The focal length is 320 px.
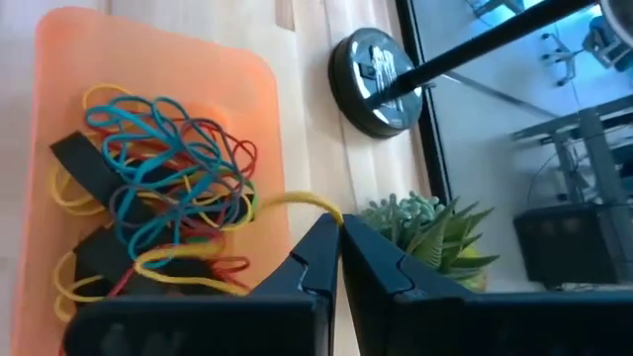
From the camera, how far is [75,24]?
0.16 m

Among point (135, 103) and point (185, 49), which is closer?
point (185, 49)

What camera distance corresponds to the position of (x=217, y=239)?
0.21 metres

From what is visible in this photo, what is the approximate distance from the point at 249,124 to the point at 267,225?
95 mm

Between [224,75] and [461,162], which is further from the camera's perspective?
[461,162]

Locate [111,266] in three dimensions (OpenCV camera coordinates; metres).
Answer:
(-0.112, 0.050, 0.176)

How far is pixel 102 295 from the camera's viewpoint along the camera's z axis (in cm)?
17.8

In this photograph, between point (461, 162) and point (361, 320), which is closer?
point (361, 320)

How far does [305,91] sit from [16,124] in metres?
0.22

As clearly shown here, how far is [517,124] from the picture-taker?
2.78 metres

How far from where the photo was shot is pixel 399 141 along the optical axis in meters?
0.40

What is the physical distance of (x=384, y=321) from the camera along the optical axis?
66 mm

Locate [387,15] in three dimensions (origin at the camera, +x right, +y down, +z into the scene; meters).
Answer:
(0.100, -0.224, 0.447)

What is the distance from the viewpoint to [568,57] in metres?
3.85

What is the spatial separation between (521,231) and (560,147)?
0.92 metres

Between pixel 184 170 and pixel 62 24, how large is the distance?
0.10 metres

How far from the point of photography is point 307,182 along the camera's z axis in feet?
0.99

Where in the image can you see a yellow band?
(298,196)
